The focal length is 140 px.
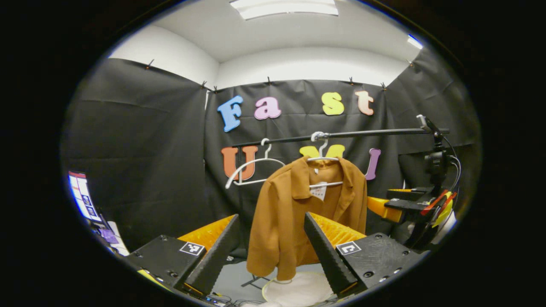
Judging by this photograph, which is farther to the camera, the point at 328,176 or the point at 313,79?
the point at 313,79

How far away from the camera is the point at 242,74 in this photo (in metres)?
1.582

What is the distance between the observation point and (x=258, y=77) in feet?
4.952

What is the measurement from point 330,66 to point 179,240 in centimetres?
199.1

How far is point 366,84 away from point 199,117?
154.9 cm

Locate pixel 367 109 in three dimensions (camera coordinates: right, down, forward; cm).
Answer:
(75.5, -43.8, 88.8)

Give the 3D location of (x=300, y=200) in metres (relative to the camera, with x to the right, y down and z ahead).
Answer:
(0.074, 0.152, 0.392)

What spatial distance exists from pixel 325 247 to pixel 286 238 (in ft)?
1.091

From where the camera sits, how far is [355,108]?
3.011 ft

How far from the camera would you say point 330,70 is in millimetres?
1277

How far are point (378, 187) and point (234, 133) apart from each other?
1260mm

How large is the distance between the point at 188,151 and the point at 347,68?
2004 millimetres

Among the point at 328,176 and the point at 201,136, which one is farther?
the point at 201,136

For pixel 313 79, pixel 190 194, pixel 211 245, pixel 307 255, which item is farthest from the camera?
pixel 313 79

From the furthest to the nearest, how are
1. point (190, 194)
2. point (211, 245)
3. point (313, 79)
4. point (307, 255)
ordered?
point (313, 79), point (190, 194), point (307, 255), point (211, 245)

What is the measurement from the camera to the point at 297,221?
1.281 ft

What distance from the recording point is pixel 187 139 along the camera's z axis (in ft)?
2.902

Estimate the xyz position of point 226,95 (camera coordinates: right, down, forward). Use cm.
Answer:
(-45.5, -64.0, 110.6)

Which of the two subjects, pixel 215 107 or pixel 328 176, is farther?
pixel 215 107

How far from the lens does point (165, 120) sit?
691 millimetres

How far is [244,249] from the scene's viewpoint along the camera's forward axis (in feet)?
3.320

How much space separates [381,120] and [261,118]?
100.5 centimetres

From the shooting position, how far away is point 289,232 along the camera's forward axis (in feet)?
1.142
